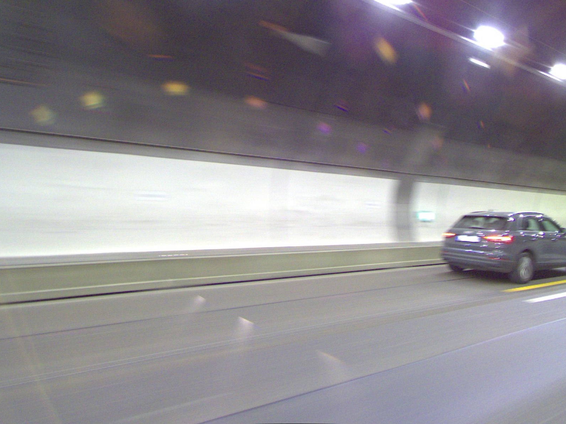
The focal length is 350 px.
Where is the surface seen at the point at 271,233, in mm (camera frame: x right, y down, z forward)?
(-428, 786, 13519)

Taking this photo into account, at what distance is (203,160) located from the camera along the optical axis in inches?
475

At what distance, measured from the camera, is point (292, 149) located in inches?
530

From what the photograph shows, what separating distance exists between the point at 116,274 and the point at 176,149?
6.27m

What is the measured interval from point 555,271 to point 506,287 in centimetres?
240

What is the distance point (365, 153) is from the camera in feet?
49.3

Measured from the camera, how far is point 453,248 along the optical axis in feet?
22.4

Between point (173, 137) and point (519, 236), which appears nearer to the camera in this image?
point (519, 236)

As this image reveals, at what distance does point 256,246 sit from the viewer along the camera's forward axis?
1307cm

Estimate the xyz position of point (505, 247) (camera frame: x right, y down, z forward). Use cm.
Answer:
(471, 72, 716)

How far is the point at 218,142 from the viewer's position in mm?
12092

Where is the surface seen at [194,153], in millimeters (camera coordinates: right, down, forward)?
(-2972, -1877, 11883)

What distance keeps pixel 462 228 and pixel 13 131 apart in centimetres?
1139

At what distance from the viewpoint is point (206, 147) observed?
11922mm

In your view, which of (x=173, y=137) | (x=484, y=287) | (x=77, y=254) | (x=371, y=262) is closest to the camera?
(x=484, y=287)

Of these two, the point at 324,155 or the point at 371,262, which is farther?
the point at 324,155

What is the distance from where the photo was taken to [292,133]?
13005 mm

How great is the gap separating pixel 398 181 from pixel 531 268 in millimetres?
9402

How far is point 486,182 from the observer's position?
19.9 metres

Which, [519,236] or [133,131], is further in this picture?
[133,131]

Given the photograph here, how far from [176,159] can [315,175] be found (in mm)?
5561

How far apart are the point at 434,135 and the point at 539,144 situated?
8700mm

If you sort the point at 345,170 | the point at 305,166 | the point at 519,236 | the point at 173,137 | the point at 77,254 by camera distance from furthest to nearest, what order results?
the point at 345,170
the point at 305,166
the point at 173,137
the point at 77,254
the point at 519,236
